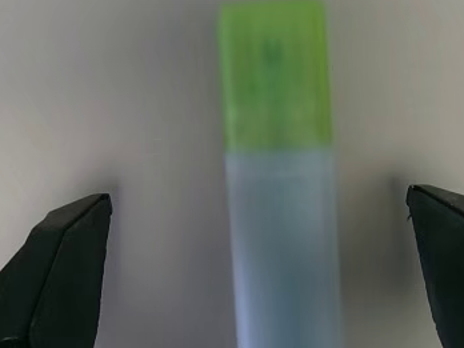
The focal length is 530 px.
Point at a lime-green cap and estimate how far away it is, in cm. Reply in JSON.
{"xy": [278, 108], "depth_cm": 12.7}
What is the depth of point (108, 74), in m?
0.14
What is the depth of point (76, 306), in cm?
9.9
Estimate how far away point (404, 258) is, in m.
0.14
